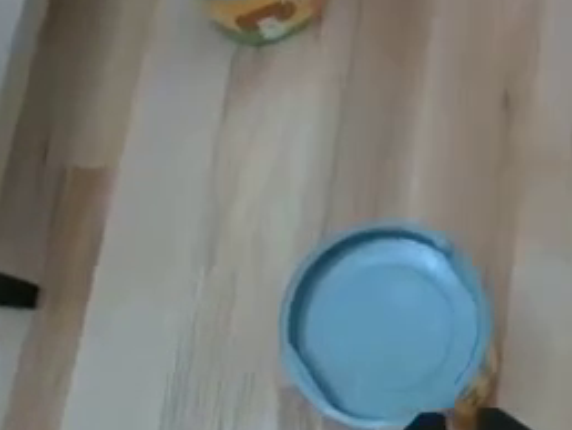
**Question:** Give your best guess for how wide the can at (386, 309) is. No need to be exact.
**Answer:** about 6 centimetres

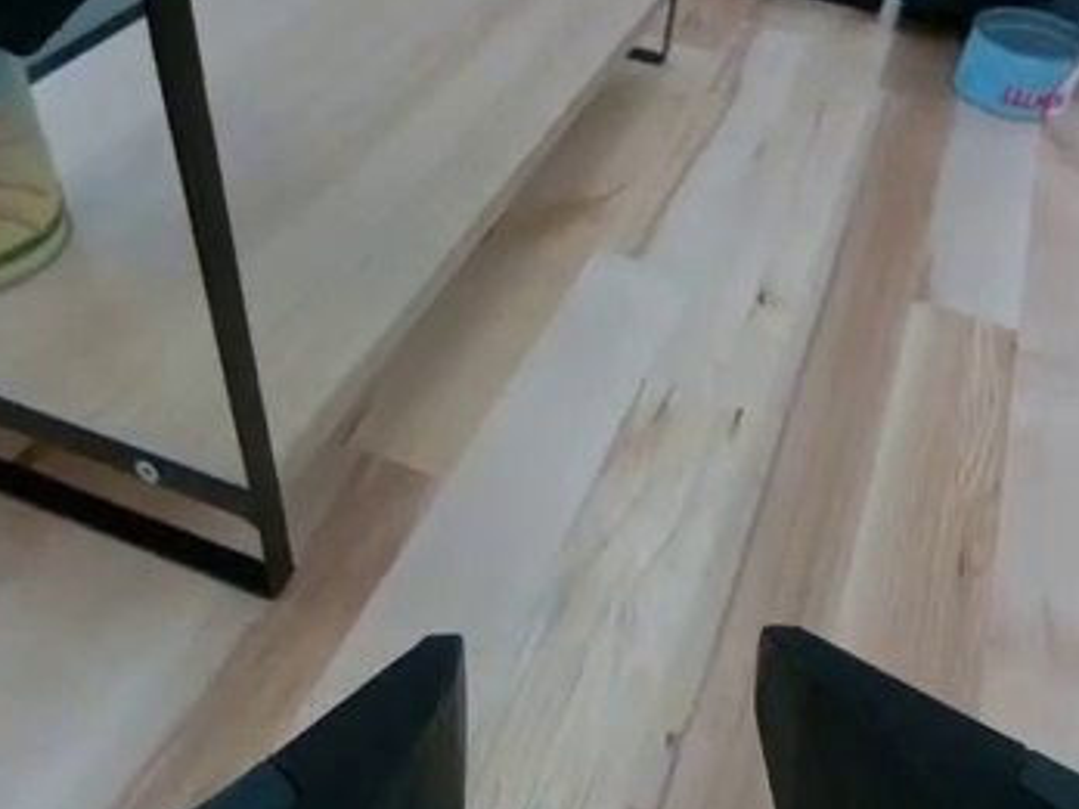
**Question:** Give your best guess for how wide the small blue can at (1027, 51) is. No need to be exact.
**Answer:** about 6 centimetres

